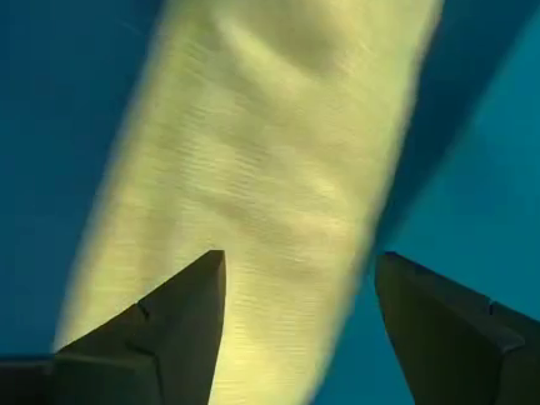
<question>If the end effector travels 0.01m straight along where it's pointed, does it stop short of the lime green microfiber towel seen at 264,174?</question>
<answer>yes</answer>
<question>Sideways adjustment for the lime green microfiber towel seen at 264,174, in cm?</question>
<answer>left 1.4cm</answer>
